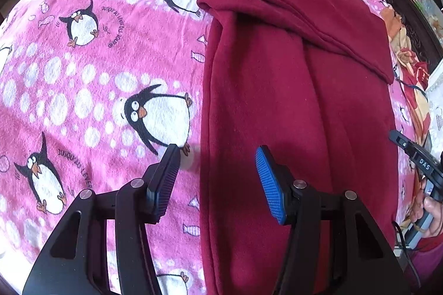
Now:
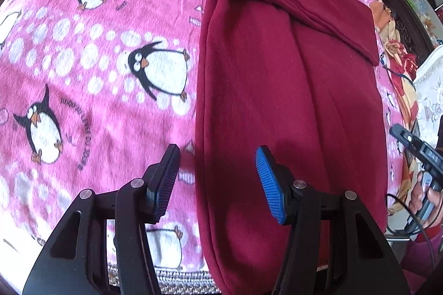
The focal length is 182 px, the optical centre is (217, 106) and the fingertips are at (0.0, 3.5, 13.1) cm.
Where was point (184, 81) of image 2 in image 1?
[187, 132]
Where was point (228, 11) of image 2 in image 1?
[235, 43]
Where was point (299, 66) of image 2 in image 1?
[312, 100]
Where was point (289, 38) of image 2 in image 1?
[301, 68]
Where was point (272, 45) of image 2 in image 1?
[283, 80]
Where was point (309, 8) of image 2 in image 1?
[322, 27]
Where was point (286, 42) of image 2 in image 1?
[299, 75]
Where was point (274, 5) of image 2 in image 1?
[285, 29]
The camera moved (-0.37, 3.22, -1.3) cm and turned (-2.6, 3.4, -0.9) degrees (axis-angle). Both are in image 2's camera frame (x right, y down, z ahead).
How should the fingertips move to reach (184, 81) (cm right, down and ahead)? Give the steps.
Same point in image 1: (187, 132)
Lens distortion: small
Corrected for the turn = (187, 132) rotated by (2.6, -3.4, 0.9) degrees = (176, 123)
Shift in y = 123 - 81 = 42 px
Pixels from centre = 123 - 106 = 17 px
Depth = (focal length · move down - pixels from centre · move ahead) / shift = (182 · 3.22 - 17 · (-1.3)) / 42 = (586.04 - (-22.1)) / 42 = 608.14 / 42 = 14.5 cm
Right of the camera = (x - centre x) · depth / focal length = (184 - 217) · 14.5 / 182 = -2.6 cm
Down from the camera = (y - centre y) · depth / focal length = (81 - 106) · 14.5 / 182 = -2.0 cm
From the fingertips = (right, down, depth) - fingertips = (-2.6, -2.0, 14.5) - (0.0, 3.5, 13.1) = (-2.6, -5.5, 1.4) cm
Between the fingers? no
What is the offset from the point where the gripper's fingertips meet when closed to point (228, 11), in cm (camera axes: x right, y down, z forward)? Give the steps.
Same point in image 1: (235, 43)
Lens distortion: too large to triangulate
Estimated depth ≈ 16.4 cm
Right of the camera ≈ 1.1 cm
Down from the camera ≈ -9.6 cm
From the fingertips = (right, down, depth) - fingertips = (1.1, -9.6, 16.4) - (0.0, 3.5, 13.1) = (1.1, -13.1, 3.3) cm
Between the fingers? no
